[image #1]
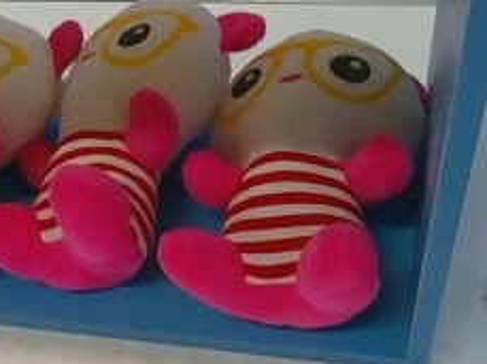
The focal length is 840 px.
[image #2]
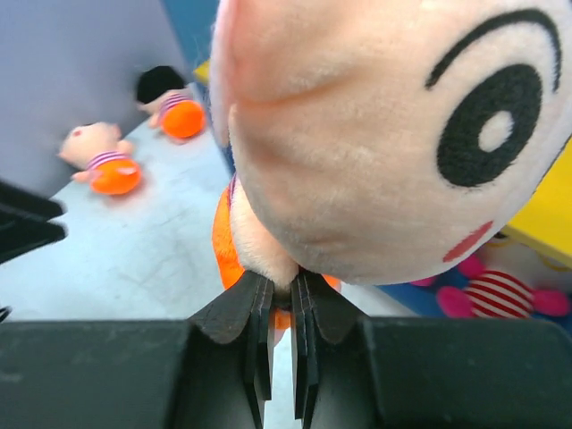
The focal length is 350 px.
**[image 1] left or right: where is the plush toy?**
right

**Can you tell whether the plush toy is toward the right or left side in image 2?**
left

